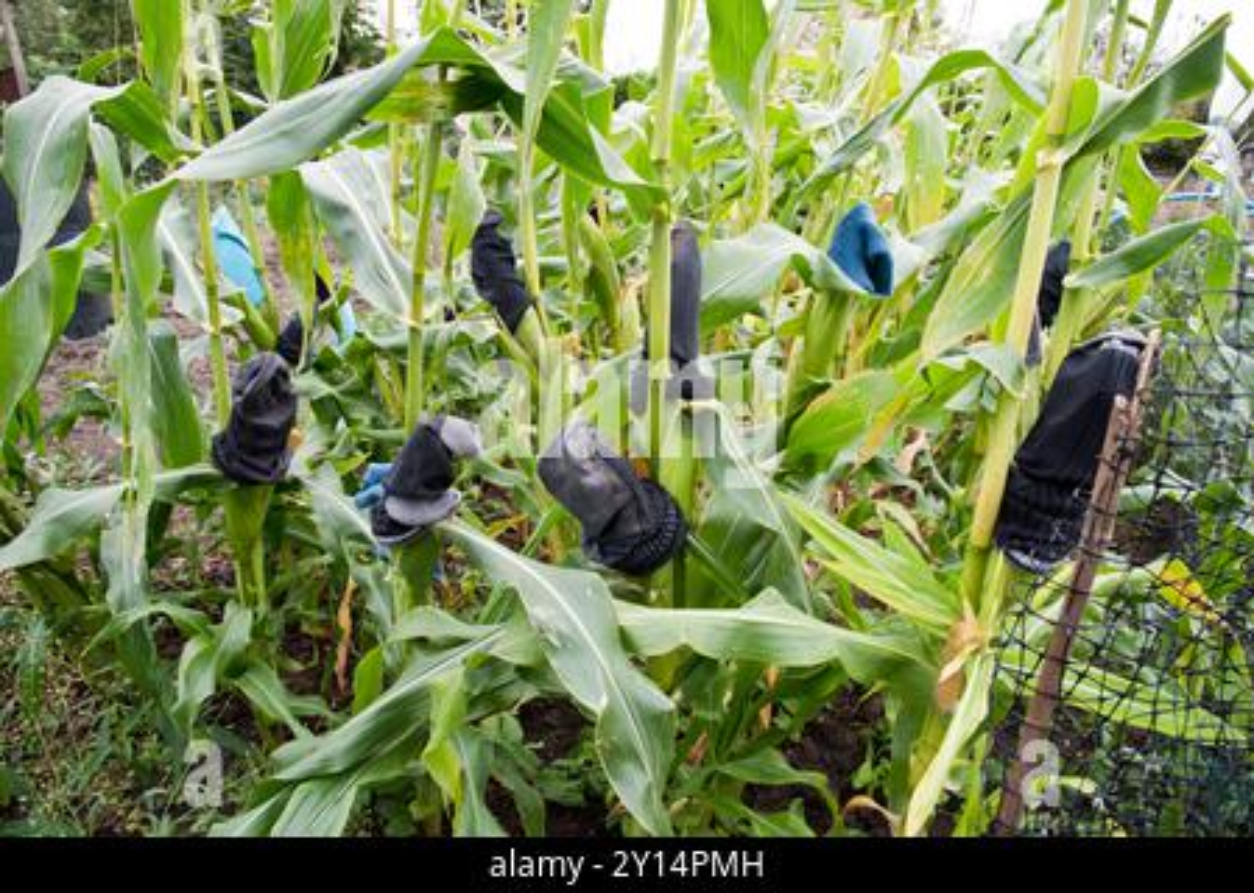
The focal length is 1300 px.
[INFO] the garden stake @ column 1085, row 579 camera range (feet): 4.6
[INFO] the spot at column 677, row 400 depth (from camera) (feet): 5.2
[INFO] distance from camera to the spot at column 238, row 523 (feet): 6.1
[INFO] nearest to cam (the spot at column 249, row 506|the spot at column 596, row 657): spot at column 596, row 657
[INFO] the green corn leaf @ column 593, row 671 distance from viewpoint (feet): 4.8
